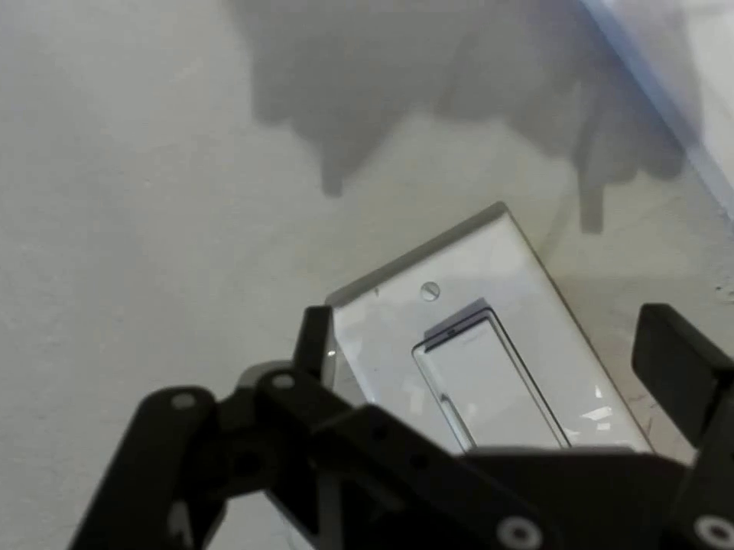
[INFO] the switch near <491, 382> observed depth: 18.9 cm
[INFO] the spot at pixel <651, 468> range from camera: 9.1 cm
[INFO] the spot at pixel <170, 166> z-depth: 23.0 cm
